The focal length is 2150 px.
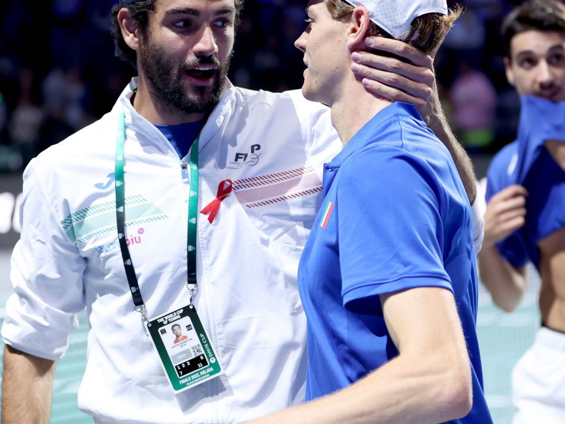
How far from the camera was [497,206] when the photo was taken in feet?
27.6

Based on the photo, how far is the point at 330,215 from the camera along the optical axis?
12.9ft

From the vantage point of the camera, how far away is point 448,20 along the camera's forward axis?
4.49 metres

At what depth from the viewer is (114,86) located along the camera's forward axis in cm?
3096

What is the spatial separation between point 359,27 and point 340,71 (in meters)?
0.14

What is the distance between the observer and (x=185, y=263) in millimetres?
5531

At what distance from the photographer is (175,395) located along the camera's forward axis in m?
5.47

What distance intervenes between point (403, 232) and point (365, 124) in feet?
2.42

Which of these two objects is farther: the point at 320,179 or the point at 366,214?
the point at 320,179

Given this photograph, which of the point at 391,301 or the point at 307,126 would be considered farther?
the point at 307,126

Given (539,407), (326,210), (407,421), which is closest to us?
(407,421)

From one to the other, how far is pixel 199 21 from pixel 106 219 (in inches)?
24.2

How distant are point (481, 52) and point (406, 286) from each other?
25188mm

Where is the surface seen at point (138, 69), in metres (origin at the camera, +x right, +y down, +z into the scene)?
(-0.42, -0.41, 6.26)

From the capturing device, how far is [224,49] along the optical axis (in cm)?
595

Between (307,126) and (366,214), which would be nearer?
(366,214)

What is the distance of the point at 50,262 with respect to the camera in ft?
18.9

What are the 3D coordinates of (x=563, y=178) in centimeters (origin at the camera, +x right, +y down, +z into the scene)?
(111, -13, 846)

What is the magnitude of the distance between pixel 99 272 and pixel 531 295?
13412mm

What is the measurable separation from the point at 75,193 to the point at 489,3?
77.5 feet

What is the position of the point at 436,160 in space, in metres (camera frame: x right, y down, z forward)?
(0.27, -0.09, 3.84)

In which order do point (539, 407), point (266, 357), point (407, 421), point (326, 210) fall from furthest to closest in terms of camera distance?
point (539, 407) → point (266, 357) → point (326, 210) → point (407, 421)

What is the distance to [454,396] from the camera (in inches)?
130
